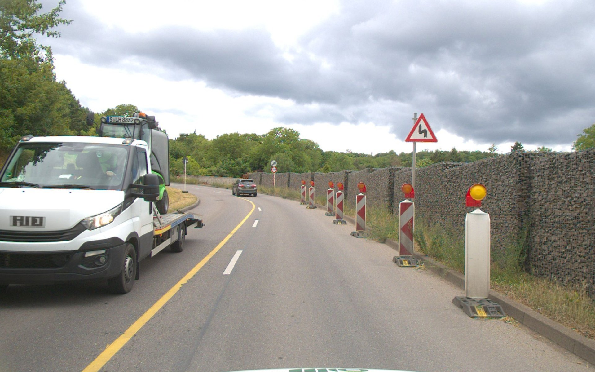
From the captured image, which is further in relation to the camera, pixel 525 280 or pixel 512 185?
pixel 512 185

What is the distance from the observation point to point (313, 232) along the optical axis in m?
15.9

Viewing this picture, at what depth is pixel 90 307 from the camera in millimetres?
6272

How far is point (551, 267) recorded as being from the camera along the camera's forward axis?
25.2 feet

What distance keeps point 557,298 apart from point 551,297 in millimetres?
114

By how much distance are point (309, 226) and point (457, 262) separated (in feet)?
32.1

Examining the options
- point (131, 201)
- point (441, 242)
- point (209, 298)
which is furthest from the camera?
point (441, 242)

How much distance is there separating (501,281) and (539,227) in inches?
50.4

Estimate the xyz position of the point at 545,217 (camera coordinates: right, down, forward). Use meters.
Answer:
(3.83, 0.52, 7.86)

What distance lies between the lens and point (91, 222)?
22.2 feet

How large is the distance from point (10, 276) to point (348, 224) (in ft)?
43.7

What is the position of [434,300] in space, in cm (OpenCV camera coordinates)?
(179, 152, 679)

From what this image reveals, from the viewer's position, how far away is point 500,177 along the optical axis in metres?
9.10

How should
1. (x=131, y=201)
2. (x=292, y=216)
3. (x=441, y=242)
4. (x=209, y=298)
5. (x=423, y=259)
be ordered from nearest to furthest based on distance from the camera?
(x=209, y=298) < (x=131, y=201) < (x=423, y=259) < (x=441, y=242) < (x=292, y=216)

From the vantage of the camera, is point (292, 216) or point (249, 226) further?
point (292, 216)

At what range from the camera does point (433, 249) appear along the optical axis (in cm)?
1002

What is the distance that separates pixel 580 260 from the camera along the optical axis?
6.94 metres

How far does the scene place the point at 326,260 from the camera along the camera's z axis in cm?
1012

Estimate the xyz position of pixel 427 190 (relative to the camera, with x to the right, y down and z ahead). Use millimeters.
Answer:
(3366, 181, 13449)

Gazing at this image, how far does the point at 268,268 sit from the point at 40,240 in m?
3.97

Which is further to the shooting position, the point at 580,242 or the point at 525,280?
the point at 525,280

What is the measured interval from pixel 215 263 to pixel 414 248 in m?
3.98

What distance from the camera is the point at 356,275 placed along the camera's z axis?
861cm
